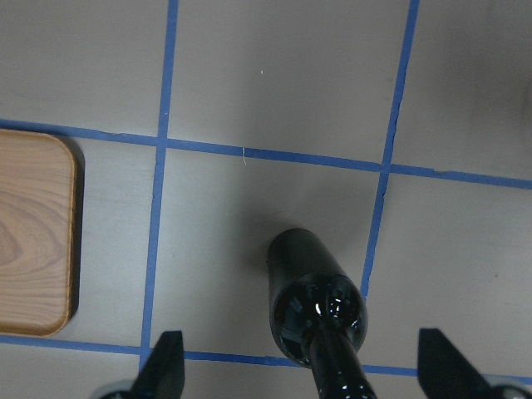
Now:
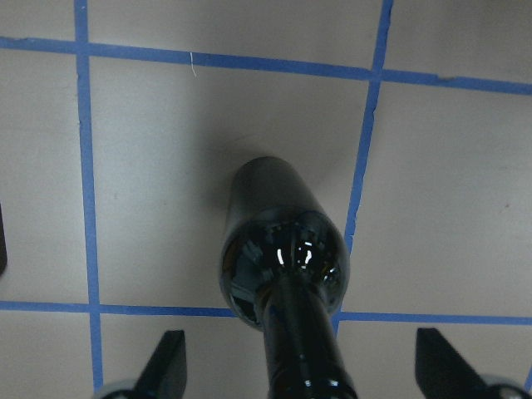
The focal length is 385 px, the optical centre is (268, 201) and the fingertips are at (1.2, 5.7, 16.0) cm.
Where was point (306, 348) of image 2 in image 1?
[342, 367]
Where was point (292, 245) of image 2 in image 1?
[326, 301]
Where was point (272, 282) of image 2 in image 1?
[313, 327]
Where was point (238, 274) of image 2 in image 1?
[286, 322]
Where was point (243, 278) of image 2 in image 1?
[291, 325]
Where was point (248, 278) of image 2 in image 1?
[295, 325]
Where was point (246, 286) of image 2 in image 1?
[294, 330]
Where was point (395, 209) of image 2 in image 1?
[402, 275]
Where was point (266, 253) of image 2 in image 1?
[307, 306]
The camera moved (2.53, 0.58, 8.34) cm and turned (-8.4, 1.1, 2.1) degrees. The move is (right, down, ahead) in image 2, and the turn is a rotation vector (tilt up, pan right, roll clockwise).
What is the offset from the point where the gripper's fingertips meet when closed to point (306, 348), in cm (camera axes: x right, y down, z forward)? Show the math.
Same point in image 1: (342, 367)
Lens distortion: small
Corrected for the turn = (342, 367) rotated by (8.4, -1.1, -2.1) degrees = (336, 301)
Shift in y = 301 - 348 = -47 px
Pixels from centre = 301 - 201 = 100 px
Depth = (focal length × move down - pixels from centre × move ahead) / shift = (385 × 0.58 - 100 × 8.34) / (-47) = (223.3 - 834) / (-47) = -610.7 / (-47) = 13.0 cm
Right of the camera = (x - centre x) × depth / focal length = (306 - 268) × 13.0 / 385 = 1.3 cm
Down from the camera = (y - centre y) × depth / focal length = (348 - 201) × 13.0 / 385 = 5.0 cm
Offset = (right, down, depth) - fingertips = (1.3, 5.0, 13.0) - (1.2, 5.7, 16.0) = (0.1, -0.7, -3.0) cm
Between the fingers? maybe
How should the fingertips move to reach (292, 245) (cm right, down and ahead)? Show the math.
Same point in image 1: (326, 301)
Lens distortion: small
Corrected for the turn = (326, 301) rotated by (8.4, -1.1, -2.1) degrees = (320, 240)
Shift in x = 320 - 292 = 28 px
Pixels from centre = 320 - 268 = 52 px
Depth = (focal length × move right - pixels from centre × move ahead) / shift = (385 × 2.53 - 52 × 8.34) / 28 = (974.05 - 433.68) / 28 = 540.37 / 28 = 19.3 cm
Right of the camera = (x - centre x) × depth / focal length = (292 - 268) × 19.3 / 385 = 1.2 cm
Down from the camera = (y - centre y) × depth / focal length = (245 - 201) × 19.3 / 385 = 2.2 cm
Offset = (right, down, depth) - fingertips = (1.2, 2.2, 19.3) - (1.2, 5.7, 16.0) = (0.0, -3.5, 3.3) cm
Between the fingers? no
